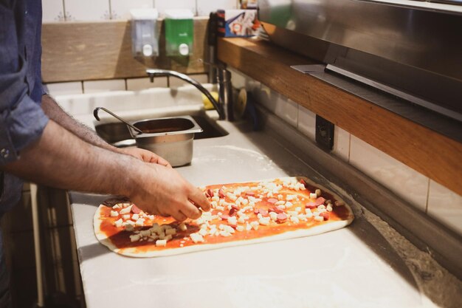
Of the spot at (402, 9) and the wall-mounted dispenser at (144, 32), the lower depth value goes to the spot at (402, 9).
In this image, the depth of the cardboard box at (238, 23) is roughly 3.2 meters.
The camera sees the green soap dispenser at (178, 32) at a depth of 3.2 meters.
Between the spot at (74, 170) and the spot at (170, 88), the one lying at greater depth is the spot at (170, 88).
